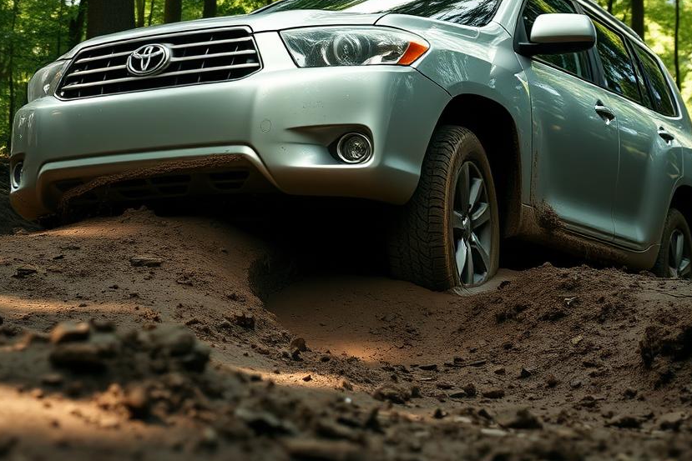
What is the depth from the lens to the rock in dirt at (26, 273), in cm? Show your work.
Opposite edges: (12, 275), (38, 272)
Real span across the view ≈ 10.8 cm
Apparent span = sqrt((38 - 12)^2 + (275 - 272)^2) = 26 px
Focal length ≈ 960 px
Depth = focal length * real span / apparent span = 960 * 10.8 / 26 = 398.8 cm
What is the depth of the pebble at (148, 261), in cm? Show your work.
Opposite edges: (129, 260), (162, 263)
Real span across the view ≈ 14.0 cm
Apparent span = sqrt((162 - 129)^2 + (263 - 260)^2) = 33 px
Depth = focal length * real span / apparent span = 960 * 14.0 / 33 = 407.3 cm
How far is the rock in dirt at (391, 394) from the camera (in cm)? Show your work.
Opposite edges: (372, 392), (411, 396)
Real span across the view ≈ 11.5 cm
Apparent span = sqrt((411 - 372)^2 + (396 - 392)^2) = 39 px
Depth = focal length * real span / apparent span = 960 * 11.5 / 39 = 283.1 cm
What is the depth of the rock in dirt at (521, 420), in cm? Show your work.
Opposite edges: (500, 423), (542, 423)
Real span across the view ≈ 10.7 cm
Apparent span = 542 - 500 = 42 px
Depth = focal length * real span / apparent span = 960 * 10.7 / 42 = 244.6 cm
